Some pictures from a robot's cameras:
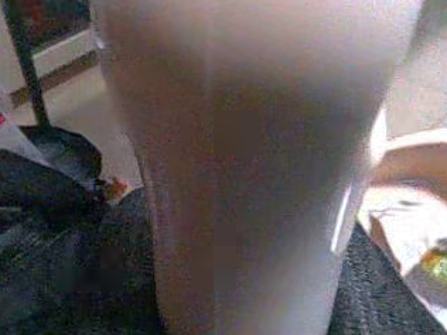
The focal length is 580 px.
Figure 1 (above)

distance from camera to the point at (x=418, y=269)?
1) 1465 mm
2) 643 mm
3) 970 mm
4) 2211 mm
2
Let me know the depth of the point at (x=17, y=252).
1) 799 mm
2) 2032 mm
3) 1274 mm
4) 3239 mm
1
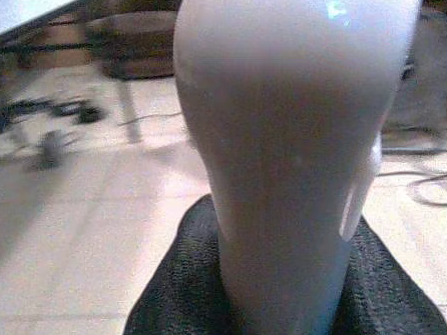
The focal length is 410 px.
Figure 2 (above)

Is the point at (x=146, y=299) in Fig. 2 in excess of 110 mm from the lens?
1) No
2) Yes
1
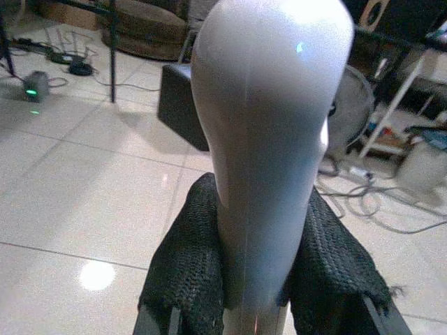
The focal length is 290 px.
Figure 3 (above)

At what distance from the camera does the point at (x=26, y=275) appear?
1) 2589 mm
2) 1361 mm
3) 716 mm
3
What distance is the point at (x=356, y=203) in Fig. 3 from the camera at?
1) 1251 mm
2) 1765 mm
1
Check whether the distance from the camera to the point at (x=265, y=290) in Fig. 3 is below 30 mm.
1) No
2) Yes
1
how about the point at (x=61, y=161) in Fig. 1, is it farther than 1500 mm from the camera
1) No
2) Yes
1
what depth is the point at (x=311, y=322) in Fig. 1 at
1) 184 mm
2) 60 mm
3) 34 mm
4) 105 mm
2
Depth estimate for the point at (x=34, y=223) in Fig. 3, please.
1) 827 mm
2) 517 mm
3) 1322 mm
1
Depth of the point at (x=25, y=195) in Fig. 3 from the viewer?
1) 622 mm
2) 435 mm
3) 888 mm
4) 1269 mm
3
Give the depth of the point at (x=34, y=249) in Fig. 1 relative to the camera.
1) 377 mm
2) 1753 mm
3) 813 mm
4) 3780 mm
3
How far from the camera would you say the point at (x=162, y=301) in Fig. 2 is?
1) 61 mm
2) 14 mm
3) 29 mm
1
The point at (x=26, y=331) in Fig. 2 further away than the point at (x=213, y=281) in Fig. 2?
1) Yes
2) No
1
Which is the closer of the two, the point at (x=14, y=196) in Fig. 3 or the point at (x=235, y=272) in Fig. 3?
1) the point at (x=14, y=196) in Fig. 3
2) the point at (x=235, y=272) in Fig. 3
2
